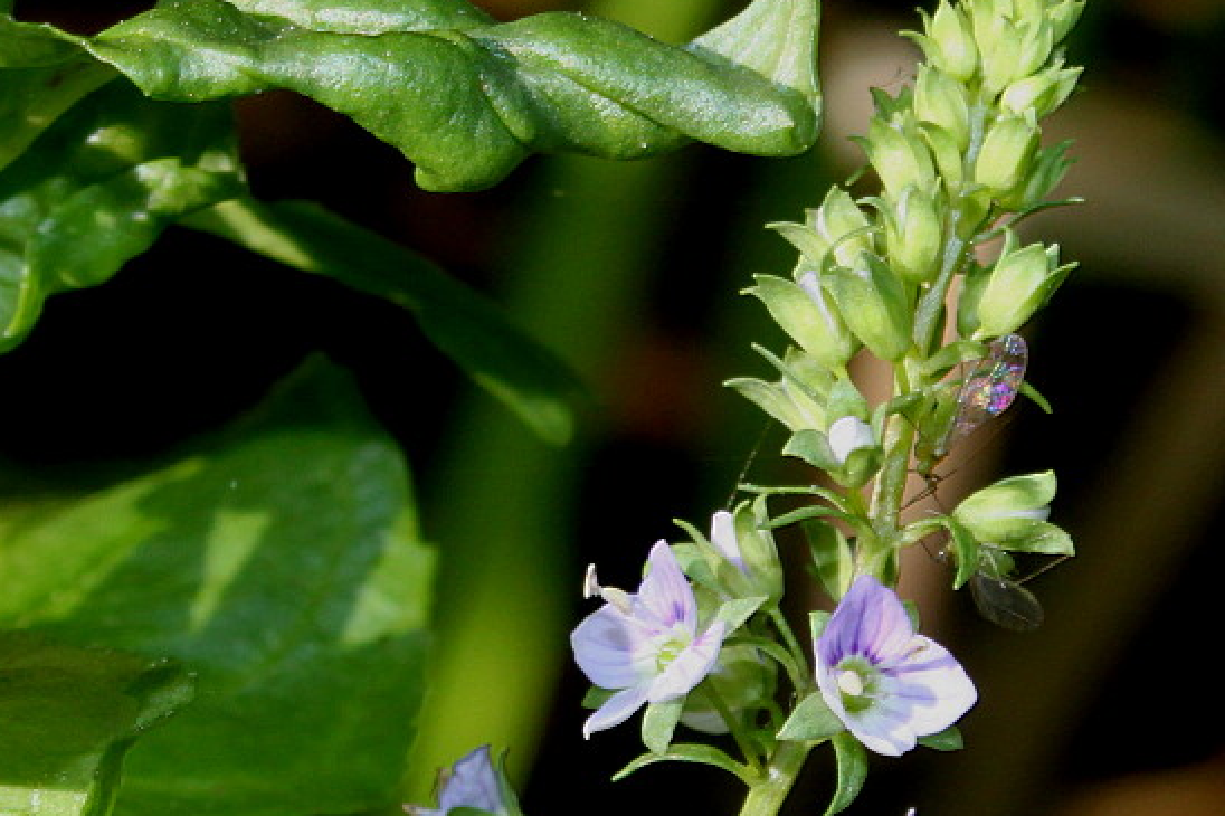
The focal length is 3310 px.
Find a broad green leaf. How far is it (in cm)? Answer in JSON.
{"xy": [483, 68], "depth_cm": 9.3}
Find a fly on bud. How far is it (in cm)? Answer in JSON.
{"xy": [980, 399], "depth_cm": 9.5}
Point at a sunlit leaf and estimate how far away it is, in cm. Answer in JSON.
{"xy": [244, 618], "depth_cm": 12.5}
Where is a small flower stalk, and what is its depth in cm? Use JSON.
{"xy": [848, 524], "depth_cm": 10.0}
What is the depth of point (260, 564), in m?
0.127
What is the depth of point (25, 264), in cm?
10.3
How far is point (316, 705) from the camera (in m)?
0.123
